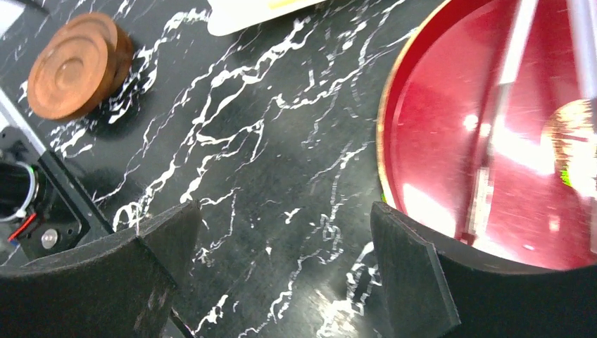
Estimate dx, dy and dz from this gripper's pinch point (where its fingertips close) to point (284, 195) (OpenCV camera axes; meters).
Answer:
(-0.005, 0.002, 0.115)

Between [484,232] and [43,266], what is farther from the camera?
[484,232]

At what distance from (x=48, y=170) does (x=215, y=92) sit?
21.9 centimetres

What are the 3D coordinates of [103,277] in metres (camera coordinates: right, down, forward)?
(-0.049, 0.027, 0.076)

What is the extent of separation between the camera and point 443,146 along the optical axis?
0.236 m

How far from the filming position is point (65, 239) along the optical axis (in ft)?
1.030

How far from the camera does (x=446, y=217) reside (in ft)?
0.734

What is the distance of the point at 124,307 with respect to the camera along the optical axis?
8.5 centimetres

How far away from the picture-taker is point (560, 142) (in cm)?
21.4

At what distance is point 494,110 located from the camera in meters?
0.200

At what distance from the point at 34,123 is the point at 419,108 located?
44.5cm

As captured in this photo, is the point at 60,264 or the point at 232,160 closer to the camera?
the point at 60,264

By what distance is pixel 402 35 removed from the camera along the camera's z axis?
27.0 cm

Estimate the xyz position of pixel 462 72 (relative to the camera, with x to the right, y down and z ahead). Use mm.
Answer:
(133, -81, 246)

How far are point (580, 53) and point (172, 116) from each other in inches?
13.78

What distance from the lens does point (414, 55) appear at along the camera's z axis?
249 millimetres

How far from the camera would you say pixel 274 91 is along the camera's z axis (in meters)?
0.292

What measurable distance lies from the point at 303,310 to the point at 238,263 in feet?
0.220

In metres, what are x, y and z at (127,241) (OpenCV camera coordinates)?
(-0.052, 0.021, 0.091)

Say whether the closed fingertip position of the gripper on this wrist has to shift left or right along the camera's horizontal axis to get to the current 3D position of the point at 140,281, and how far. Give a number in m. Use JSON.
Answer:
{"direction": "left", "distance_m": 0.041}

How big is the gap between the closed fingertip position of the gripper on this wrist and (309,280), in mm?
116

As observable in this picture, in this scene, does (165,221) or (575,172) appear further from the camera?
(575,172)

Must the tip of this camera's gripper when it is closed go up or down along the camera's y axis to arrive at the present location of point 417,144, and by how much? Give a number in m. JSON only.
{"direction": "up", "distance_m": 0.039}

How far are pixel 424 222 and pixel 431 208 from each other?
0.041 ft

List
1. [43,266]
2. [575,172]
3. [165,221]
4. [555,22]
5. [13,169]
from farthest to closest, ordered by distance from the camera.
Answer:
[13,169] → [555,22] → [575,172] → [165,221] → [43,266]

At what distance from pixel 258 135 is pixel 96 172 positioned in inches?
7.47

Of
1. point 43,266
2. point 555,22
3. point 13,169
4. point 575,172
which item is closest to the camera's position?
point 43,266
